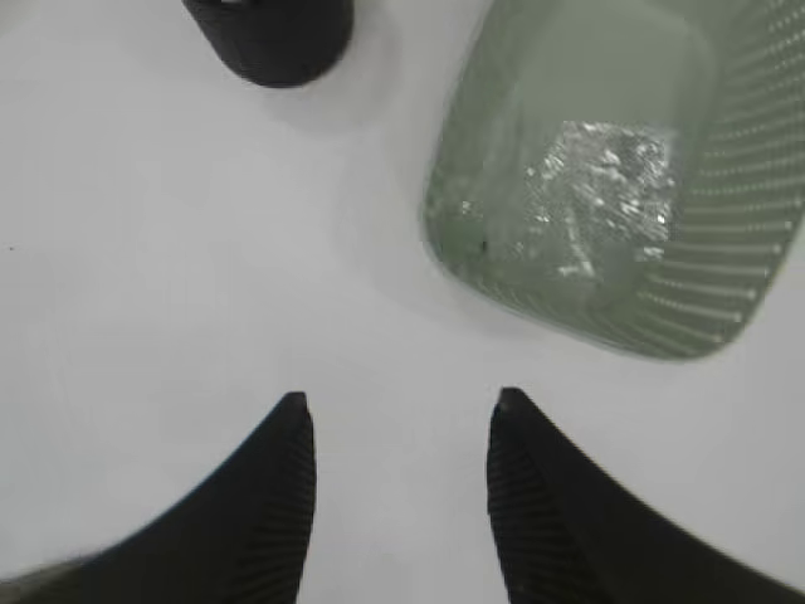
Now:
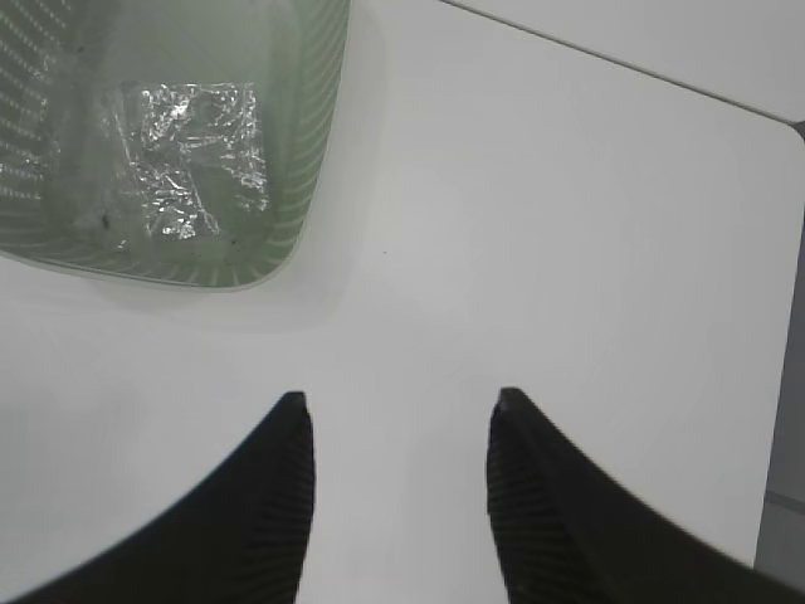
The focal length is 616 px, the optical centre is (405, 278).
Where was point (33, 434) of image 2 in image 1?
[385, 442]
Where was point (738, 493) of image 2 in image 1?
out of view
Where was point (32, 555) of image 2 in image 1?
[364, 558]
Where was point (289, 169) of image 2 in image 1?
[676, 221]
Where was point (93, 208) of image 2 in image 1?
[481, 234]
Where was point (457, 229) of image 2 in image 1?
out of view
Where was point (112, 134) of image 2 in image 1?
[514, 163]
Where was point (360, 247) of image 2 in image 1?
hidden
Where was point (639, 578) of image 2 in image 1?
on the gripper
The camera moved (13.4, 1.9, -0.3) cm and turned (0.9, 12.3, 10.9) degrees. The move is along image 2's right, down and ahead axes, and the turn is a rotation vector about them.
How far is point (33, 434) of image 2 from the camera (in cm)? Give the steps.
Same point in image 1: (385, 442)
Lens distortion: small
Without the rotation = (385, 442) rotated by (-0.9, -12.3, -10.9) degrees = (284, 470)
Disparity in x = 284 - 33 = 251 px
Pixels from centre = 284 - 405 = -121 px
Depth = (focal length * move right - pixels from centre * move ahead) / disparity = (616 * 13.4 - (-121) * (-0.3)) / 251 = (8254.4 - 36.3) / 251 = 8218.1 / 251 = 32.7 cm
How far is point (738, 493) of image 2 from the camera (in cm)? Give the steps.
Same point in image 1: out of view, so can't triangulate
Depth by eye: about 44.1 cm
